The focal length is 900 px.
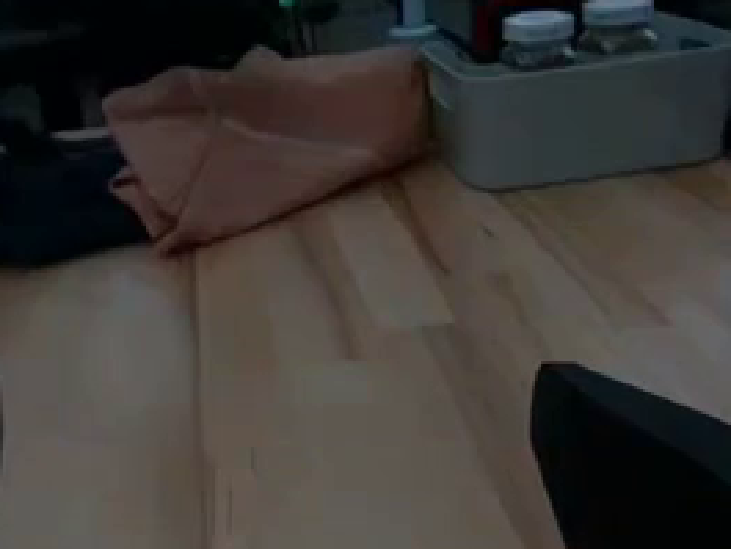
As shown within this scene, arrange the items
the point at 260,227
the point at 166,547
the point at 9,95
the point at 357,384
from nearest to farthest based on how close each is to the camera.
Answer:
the point at 166,547 → the point at 357,384 → the point at 260,227 → the point at 9,95

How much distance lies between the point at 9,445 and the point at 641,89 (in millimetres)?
466

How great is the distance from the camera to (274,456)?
0.384 m

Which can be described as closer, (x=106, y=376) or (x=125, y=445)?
(x=125, y=445)

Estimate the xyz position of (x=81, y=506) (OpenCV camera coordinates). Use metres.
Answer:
(-0.116, 0.096, 0.356)

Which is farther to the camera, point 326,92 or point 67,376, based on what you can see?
point 326,92

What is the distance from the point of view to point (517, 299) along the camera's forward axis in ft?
1.640

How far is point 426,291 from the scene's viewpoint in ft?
1.692

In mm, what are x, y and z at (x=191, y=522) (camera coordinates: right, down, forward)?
(-68, 97, 347)

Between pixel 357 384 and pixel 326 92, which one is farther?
pixel 326 92

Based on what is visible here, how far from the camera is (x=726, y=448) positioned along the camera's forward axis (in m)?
0.087

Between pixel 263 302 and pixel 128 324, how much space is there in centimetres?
7.8

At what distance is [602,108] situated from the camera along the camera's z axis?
634 mm

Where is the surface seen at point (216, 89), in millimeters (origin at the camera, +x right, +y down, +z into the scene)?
(-113, -140, 667)

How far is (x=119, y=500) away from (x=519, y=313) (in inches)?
9.11

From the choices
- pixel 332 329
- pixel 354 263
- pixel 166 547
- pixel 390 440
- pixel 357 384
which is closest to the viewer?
pixel 166 547

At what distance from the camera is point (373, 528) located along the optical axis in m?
0.342

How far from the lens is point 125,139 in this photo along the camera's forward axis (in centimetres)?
64.1

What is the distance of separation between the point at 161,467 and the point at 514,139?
0.360 m

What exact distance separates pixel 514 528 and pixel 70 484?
0.180m

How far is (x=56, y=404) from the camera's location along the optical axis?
425mm

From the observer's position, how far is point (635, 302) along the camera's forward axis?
490 mm

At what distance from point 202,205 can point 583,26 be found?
30.0 centimetres
